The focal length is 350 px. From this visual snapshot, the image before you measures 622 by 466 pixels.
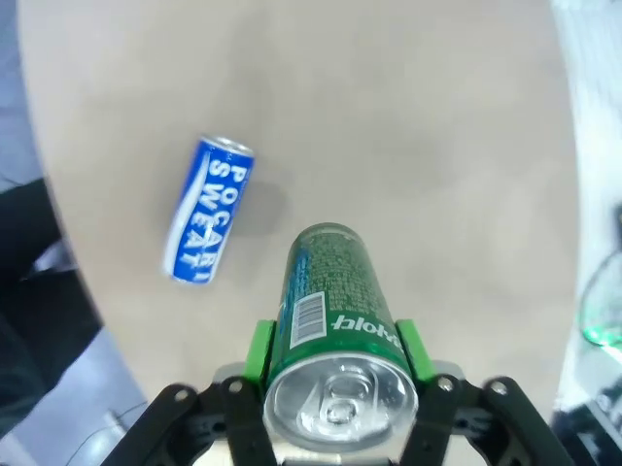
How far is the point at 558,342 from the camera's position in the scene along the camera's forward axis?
15.14 inches

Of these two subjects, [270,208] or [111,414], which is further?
[111,414]

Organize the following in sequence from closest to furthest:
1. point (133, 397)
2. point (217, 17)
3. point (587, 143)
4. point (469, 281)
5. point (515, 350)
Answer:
point (217, 17) < point (469, 281) < point (515, 350) < point (587, 143) < point (133, 397)

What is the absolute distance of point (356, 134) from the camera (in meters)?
0.313

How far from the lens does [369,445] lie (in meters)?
0.112

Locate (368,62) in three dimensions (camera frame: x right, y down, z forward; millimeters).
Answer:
(53, -161, 291)

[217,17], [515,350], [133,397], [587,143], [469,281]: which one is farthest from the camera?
[133,397]

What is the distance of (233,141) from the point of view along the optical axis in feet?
1.040

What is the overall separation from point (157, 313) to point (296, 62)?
309 millimetres

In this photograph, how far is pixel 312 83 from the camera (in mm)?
299

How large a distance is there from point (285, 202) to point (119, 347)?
29.2 cm

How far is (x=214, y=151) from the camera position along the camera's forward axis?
27.1 cm

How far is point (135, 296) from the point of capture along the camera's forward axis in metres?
0.374

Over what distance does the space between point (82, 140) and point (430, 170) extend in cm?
36.5

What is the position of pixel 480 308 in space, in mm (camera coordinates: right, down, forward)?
(196, 79, 368)

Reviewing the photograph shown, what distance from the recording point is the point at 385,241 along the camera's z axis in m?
0.345

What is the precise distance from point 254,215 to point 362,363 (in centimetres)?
25.4

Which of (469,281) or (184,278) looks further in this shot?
(469,281)

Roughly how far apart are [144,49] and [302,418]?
346 millimetres

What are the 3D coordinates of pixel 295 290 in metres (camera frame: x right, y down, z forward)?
(-0.006, 0.021, 0.144)

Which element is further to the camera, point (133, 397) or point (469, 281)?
point (133, 397)

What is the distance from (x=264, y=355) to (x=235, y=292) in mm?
255

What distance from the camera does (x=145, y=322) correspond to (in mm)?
385
